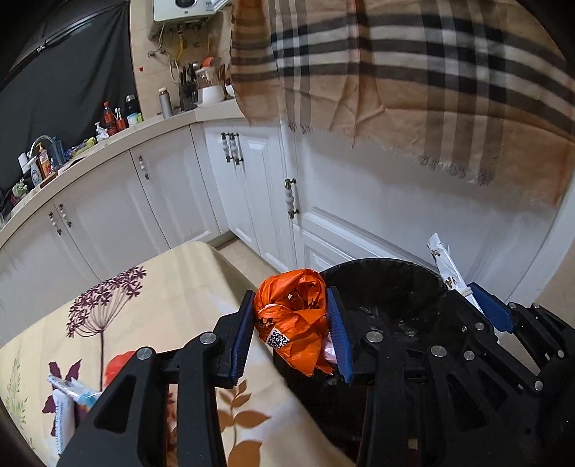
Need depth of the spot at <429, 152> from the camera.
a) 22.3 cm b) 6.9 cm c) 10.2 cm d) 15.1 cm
a)
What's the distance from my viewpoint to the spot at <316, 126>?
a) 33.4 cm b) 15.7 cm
a)
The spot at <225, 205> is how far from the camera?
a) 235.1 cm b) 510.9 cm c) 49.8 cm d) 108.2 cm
d)
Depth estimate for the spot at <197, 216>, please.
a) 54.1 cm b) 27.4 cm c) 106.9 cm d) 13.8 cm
c)
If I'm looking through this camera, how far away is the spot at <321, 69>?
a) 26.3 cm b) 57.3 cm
a)
